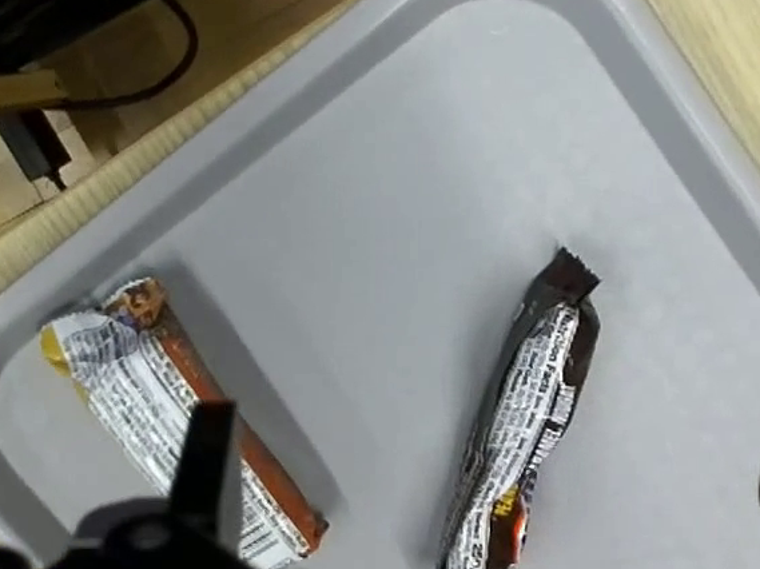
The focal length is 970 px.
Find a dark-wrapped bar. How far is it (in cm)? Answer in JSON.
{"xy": [520, 430], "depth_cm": 34.4}
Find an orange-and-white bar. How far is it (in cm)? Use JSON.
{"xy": [151, 389], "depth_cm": 34.1}
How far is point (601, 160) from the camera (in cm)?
34.2
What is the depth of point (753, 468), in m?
0.37
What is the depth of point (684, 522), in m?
0.38
